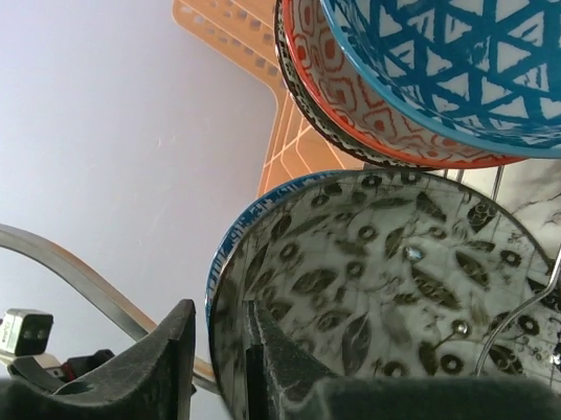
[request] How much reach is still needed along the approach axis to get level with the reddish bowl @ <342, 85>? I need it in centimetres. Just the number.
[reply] 5.0
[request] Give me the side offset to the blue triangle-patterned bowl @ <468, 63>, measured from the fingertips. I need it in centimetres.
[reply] 8.6 to the right
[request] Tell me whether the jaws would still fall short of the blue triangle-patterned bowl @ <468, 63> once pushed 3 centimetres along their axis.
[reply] Yes.
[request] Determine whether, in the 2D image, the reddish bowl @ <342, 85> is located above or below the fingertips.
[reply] Above.
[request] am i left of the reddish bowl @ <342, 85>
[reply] Yes.
